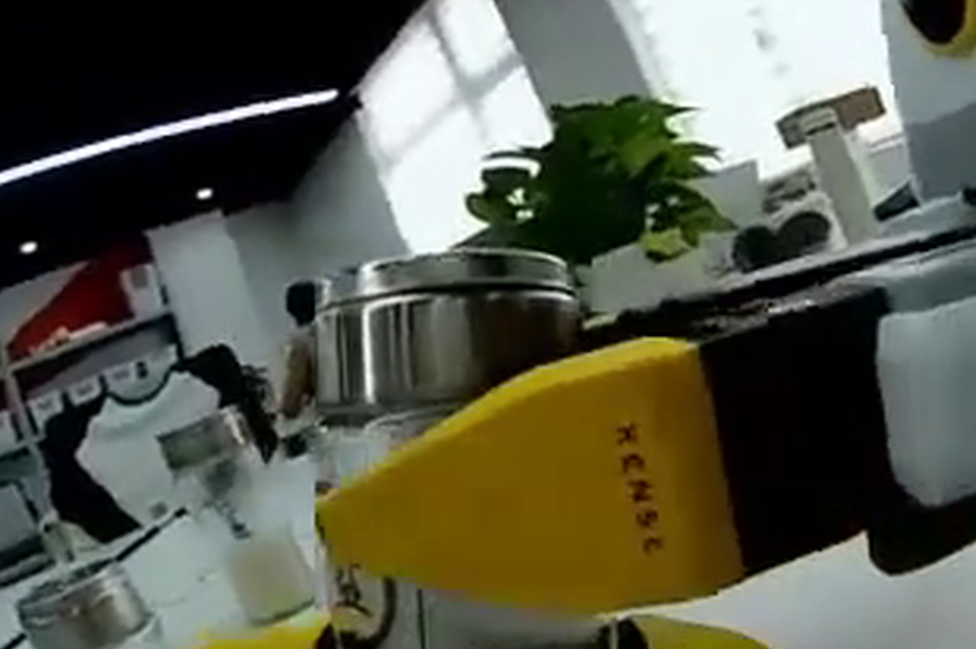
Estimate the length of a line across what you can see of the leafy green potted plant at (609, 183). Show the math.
Physical size ≈ 38.7 cm
Endpoints: (467, 204), (713, 169)
Size in the image = √((713 − 467)² + (204 − 169)²) = 248 px
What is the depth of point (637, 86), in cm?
258.9
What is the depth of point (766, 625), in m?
0.170
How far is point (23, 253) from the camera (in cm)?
417.4
